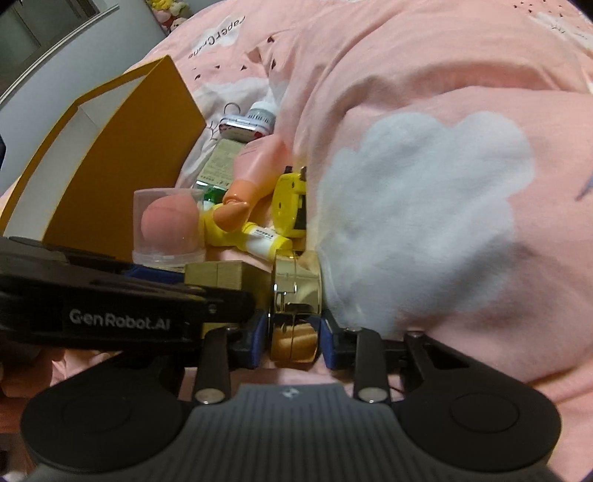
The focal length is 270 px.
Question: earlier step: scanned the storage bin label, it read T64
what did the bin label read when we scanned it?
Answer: The bin label read T64.

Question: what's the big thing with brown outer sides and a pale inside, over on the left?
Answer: It's an open box, tipped at an angle on the bedding.

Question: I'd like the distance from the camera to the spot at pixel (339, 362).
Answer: Estimated at 9.2 centimetres.

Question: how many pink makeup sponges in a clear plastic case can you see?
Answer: one

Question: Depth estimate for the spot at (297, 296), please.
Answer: 13.0 centimetres.

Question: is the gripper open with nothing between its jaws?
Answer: no

